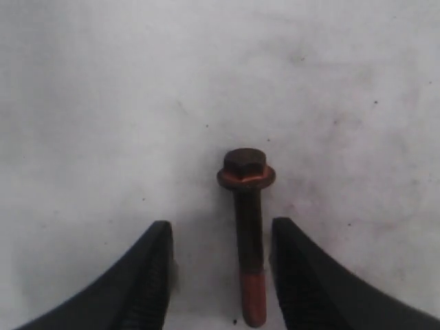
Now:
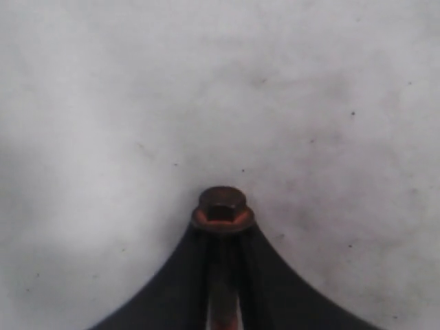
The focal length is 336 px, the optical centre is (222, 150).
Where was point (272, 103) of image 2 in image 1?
[305, 81]
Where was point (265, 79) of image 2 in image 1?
[303, 58]
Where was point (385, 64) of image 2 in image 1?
[411, 62]
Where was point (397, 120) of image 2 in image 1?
[412, 115]
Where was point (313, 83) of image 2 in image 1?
[346, 69]
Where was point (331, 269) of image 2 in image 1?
[329, 243]
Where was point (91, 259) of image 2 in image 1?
[111, 203]
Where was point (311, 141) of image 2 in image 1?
[334, 123]
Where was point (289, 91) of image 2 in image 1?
[323, 72]
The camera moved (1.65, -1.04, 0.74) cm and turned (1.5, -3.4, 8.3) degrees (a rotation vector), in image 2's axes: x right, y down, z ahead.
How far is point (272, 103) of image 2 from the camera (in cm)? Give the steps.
Match in image 1: (305, 81)
Lens distortion: small
Corrected for the turn = (305, 81) rotated by (-1.5, 3.4, -8.3) degrees = (316, 76)
Parallax in x = 316 - 272 = 44 px
Pixels from centre = 316 - 222 = 94 px
Depth = (focal length * move right - pixels from centre * move ahead) / parallax = (336 * 1.65 - 94 * 0.74) / 44 = (554.4 - 69.56) / 44 = 484.84 / 44 = 11.0 cm
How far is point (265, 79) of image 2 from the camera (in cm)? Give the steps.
Match in image 1: (303, 58)
Lens distortion: small
Corrected for the turn = (303, 58) rotated by (-1.5, 3.4, -8.3) degrees = (310, 54)
Parallax in x = 310 - 265 = 45 px
Pixels from centre = 310 - 222 = 88 px
Depth = (focal length * move right - pixels from centre * move ahead) / parallax = (336 * 1.65 - 88 * 0.74) / 45 = (554.4 - 65.12) / 45 = 489.28 / 45 = 10.9 cm
